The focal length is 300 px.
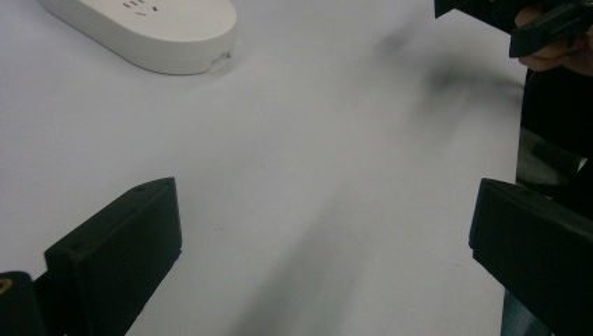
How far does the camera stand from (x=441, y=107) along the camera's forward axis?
0.995 ft

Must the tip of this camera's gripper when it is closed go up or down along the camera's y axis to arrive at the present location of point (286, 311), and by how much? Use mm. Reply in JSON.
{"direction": "down", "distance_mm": 67}

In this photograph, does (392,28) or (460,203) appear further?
(392,28)

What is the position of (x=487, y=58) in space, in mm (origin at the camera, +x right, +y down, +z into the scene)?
(251, -145, 397)

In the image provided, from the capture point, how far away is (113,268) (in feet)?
0.205

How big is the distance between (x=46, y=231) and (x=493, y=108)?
1.287 feet

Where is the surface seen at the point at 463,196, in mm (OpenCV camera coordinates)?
(131, 22, 237)

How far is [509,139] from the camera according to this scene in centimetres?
29.9

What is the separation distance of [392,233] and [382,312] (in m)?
0.052

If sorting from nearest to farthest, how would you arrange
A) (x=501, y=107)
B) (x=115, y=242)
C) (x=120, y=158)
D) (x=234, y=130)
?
(x=115, y=242) < (x=120, y=158) < (x=234, y=130) < (x=501, y=107)

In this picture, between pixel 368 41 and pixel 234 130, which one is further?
pixel 368 41

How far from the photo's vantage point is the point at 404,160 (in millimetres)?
245

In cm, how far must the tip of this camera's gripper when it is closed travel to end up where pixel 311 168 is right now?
10.3

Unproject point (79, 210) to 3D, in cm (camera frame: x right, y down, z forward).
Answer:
(-11.6, 2.3, 16.1)

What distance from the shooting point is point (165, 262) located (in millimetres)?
79

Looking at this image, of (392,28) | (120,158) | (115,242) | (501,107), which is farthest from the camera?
(392,28)

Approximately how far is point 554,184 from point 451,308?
138.6cm

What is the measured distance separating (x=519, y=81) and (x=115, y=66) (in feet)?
1.459

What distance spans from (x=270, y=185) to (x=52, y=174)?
124 millimetres

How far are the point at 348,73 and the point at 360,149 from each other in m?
0.098

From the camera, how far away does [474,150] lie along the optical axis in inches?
10.82

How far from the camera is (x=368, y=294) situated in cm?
17.2

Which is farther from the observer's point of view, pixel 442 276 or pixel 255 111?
pixel 255 111

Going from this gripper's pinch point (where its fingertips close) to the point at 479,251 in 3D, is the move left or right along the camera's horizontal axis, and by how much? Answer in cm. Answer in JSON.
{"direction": "right", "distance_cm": 3.7}

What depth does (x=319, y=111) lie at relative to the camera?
25.5cm

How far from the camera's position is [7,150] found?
0.171m

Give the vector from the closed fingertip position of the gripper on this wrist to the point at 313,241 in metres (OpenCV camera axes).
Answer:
(0.001, 0.037, 0.070)
